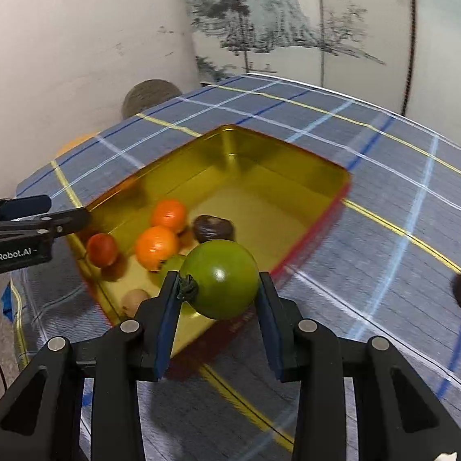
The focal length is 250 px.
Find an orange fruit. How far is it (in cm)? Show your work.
Position in the image: (156, 243)
Opposite edges: (139, 262), (172, 231)
Size in pixels = sqrt((172 - 139)^2 + (262 - 231)^2) = 45 px
Physical size ≈ 4.0 cm
Depth = focal length * physical size / size in pixels = 250 * 4.0 / 45 = 22.2 cm
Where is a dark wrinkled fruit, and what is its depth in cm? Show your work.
Position in the image: (208, 227)
Opposite edges: (193, 229), (233, 227)
Size in pixels = sqrt((233 - 193)^2 + (229 - 227)^2) = 40 px
Physical size ≈ 3.5 cm
Depth = focal length * physical size / size in pixels = 250 * 3.5 / 40 = 21.9 cm
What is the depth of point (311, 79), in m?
1.021
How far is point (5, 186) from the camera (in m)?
1.199
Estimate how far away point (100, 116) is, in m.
1.431
